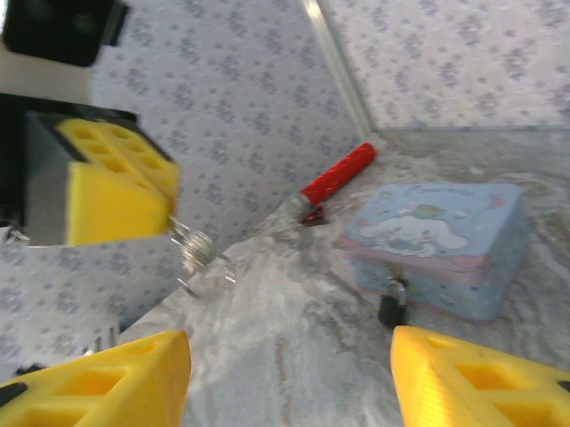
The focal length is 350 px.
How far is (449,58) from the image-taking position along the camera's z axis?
609 mm

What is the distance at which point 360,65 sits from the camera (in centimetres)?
79.2

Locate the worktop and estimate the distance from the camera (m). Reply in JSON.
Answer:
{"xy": [295, 320], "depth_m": 0.463}

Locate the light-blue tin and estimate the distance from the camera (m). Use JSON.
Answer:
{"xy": [438, 235], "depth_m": 0.350}

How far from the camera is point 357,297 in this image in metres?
0.441

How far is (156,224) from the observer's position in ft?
0.464

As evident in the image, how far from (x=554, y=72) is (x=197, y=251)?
592mm

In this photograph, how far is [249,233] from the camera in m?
0.741

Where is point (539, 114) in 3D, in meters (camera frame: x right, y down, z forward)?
(0.402, -0.157, 0.544)

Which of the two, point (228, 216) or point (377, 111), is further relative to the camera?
point (377, 111)

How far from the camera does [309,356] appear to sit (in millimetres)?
404

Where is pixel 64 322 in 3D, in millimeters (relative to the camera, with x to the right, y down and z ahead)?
(-418, 208, 660)

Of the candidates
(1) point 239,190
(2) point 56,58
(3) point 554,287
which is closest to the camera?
(2) point 56,58

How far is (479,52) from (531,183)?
24.7 centimetres

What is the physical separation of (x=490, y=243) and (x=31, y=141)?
337mm

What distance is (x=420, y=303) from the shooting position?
1.238ft

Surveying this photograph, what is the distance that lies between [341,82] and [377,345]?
64.8 cm

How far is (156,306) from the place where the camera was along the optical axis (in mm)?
680

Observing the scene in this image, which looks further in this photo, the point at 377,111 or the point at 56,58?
the point at 377,111
